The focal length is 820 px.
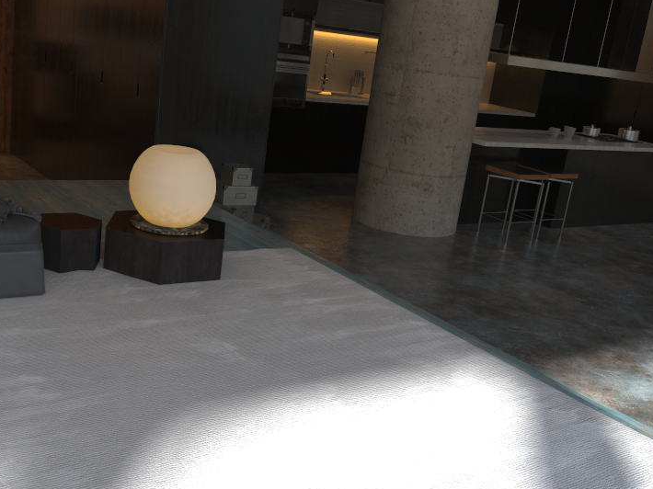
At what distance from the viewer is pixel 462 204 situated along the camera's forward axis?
8.65 meters

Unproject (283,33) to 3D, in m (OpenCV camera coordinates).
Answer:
(-0.50, -2.46, 9.57)

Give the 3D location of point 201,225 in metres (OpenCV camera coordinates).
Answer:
(-0.68, -0.10, 4.48)

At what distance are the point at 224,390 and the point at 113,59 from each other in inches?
170

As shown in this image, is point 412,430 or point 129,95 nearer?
point 412,430

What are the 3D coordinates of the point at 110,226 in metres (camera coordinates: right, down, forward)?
(-1.13, -0.09, 4.27)

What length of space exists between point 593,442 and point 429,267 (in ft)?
12.6

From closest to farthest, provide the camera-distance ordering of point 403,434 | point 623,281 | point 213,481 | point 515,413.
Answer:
point 213,481 → point 403,434 → point 515,413 → point 623,281

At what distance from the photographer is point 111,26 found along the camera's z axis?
6.67 meters

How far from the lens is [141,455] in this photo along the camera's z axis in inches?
102

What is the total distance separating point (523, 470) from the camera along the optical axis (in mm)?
2856

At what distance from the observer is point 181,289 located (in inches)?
164

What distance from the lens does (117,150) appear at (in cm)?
671

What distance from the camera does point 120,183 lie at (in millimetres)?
6338

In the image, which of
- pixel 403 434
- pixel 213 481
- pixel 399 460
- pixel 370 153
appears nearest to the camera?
pixel 213 481

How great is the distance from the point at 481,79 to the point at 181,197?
4.44m

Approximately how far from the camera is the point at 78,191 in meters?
5.90

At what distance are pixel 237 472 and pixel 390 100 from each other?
221 inches

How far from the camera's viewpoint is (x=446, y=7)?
24.2ft

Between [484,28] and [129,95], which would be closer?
[129,95]

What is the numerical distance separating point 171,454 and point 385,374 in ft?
3.78

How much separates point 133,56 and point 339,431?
14.2 feet

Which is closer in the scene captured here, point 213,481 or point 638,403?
point 213,481
